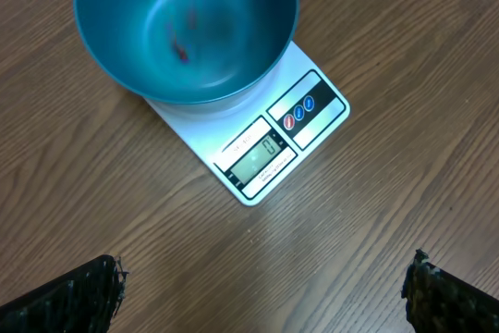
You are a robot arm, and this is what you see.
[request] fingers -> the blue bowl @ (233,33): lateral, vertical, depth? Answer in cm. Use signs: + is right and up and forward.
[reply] -3.2, 6.1, 24.4
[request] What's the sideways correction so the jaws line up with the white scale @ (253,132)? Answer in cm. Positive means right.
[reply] -1.2
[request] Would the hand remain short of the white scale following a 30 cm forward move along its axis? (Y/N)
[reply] N
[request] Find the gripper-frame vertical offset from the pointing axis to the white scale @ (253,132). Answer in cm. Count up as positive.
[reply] -2.9
